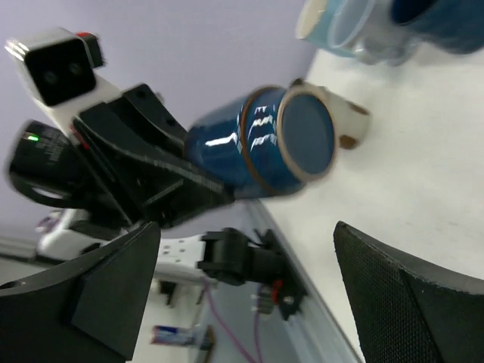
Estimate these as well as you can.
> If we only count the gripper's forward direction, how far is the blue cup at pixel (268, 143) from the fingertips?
0.02 metres
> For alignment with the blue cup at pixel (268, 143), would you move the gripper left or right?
Right
